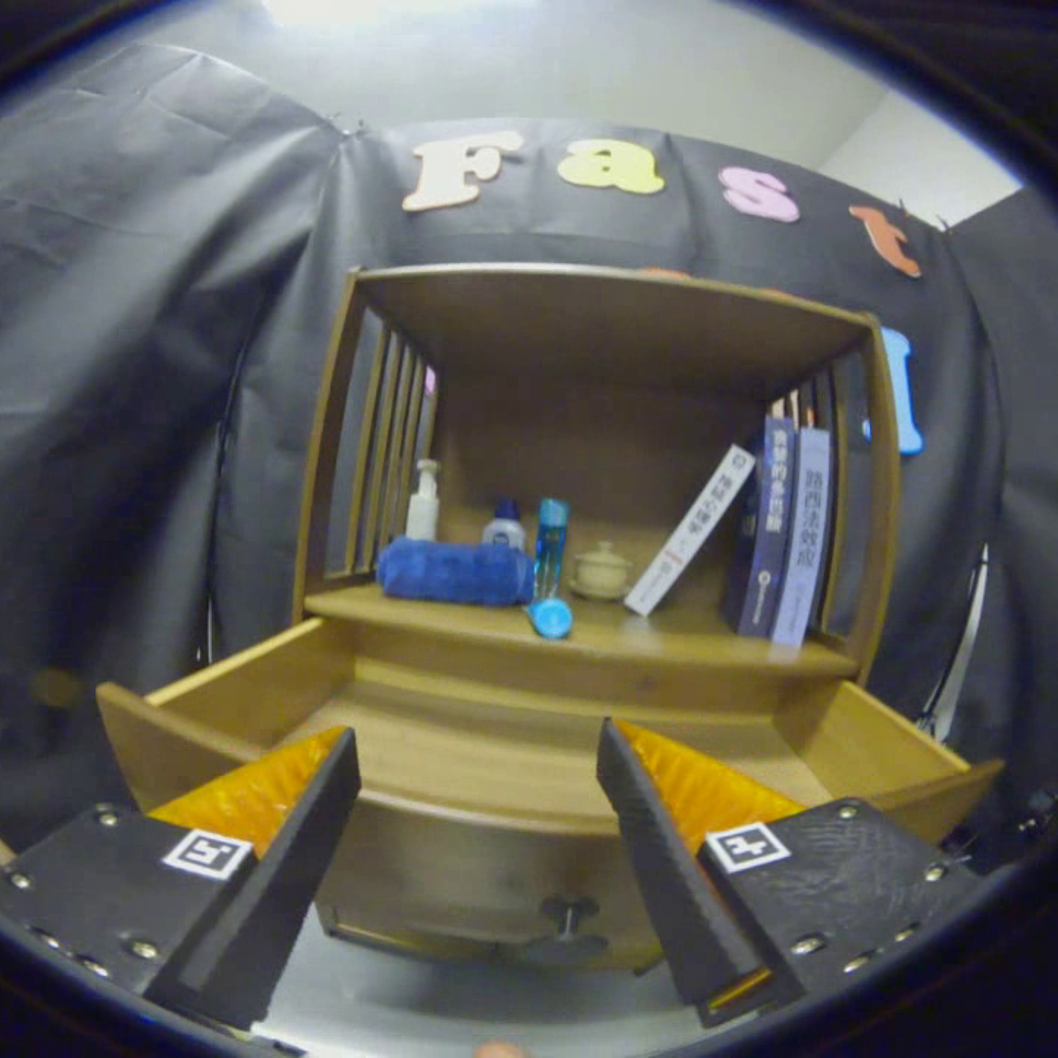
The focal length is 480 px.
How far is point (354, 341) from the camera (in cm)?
45.1
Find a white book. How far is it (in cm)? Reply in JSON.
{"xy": [716, 497], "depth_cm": 51.0}
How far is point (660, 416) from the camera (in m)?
0.69
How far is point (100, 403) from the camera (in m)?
0.49
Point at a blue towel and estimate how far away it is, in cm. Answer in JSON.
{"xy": [429, 570], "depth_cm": 48.9}
